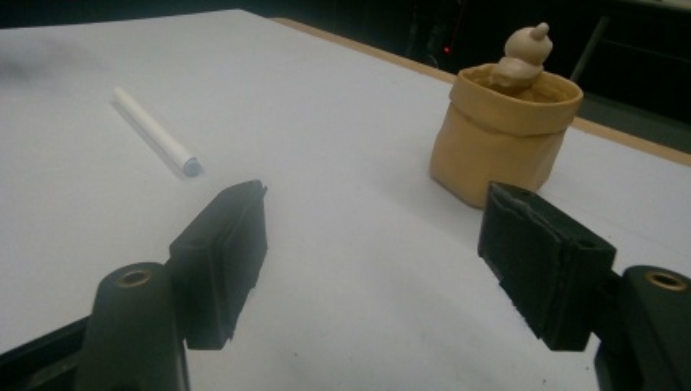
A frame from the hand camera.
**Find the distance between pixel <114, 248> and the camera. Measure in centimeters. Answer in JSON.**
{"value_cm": 18.1}

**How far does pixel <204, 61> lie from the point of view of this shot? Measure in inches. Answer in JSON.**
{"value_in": 16.1}

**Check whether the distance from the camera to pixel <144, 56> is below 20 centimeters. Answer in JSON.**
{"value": false}

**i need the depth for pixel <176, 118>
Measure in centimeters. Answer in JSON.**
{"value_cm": 29.6}

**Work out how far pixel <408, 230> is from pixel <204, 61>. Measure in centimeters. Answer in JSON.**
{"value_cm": 33.1}

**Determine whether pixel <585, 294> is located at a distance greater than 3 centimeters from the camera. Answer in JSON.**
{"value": true}

